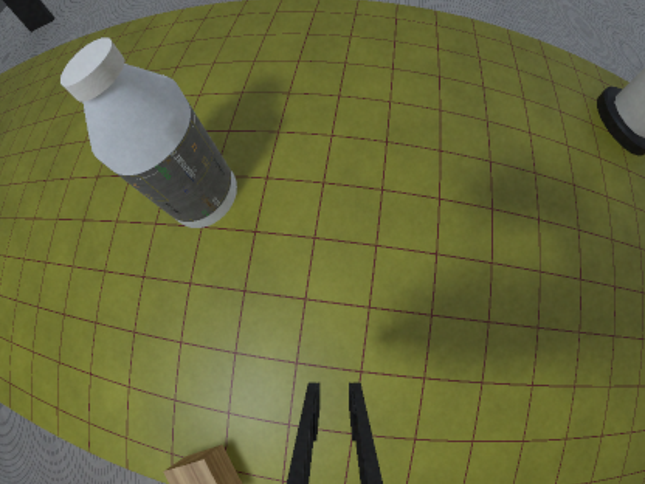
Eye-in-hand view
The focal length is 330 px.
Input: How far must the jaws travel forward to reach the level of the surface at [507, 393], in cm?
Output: 7.9
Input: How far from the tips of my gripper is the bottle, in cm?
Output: 15.2
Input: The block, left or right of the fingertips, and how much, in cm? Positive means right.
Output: -8.7
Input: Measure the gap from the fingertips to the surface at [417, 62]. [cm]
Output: 30.9
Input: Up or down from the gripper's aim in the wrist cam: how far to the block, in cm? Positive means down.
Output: +8.3
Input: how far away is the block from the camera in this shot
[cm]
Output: 18.4
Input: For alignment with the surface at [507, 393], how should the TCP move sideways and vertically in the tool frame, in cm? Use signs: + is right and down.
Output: +13.2, +4.0
